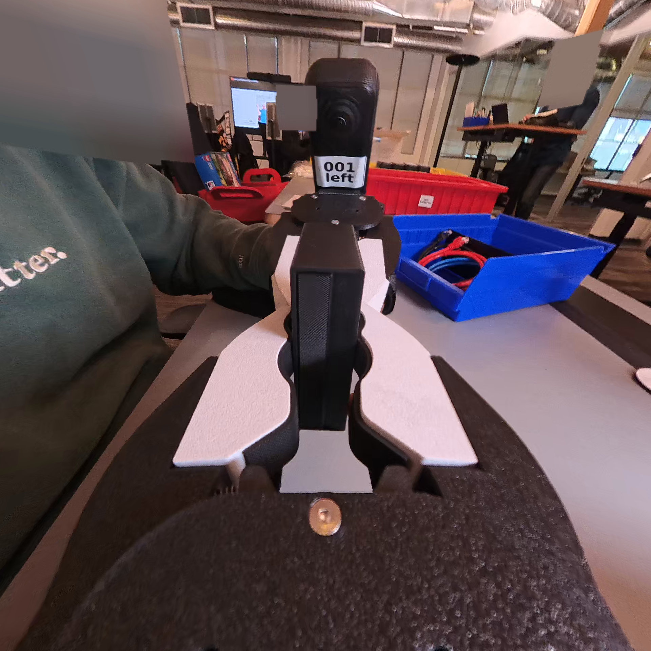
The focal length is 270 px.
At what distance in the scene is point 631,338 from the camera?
399mm

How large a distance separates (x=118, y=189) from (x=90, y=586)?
366 mm

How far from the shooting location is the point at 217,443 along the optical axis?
0.066 meters

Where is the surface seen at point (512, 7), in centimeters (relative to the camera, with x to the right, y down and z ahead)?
(269.4, -458.8, 394.3)

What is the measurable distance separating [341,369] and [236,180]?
4.461ft

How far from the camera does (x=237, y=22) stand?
4.740 metres

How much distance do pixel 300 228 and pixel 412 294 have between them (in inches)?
12.07

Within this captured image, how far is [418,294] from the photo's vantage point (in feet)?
1.530

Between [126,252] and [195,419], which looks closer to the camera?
[195,419]

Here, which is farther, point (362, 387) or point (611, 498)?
point (611, 498)

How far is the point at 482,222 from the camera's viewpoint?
1.879 feet

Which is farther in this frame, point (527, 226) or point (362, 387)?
point (527, 226)

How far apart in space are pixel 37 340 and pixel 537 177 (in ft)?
13.111

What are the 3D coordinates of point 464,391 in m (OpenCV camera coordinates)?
(0.041, 0.019, 0.080)

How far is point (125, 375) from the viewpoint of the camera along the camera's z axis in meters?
0.249

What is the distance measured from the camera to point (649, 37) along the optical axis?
3.601m

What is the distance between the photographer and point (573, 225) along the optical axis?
4363mm

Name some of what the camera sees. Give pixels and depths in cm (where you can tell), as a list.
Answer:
- cords (453, 258)
- blue bin (528, 278): 39.0 cm
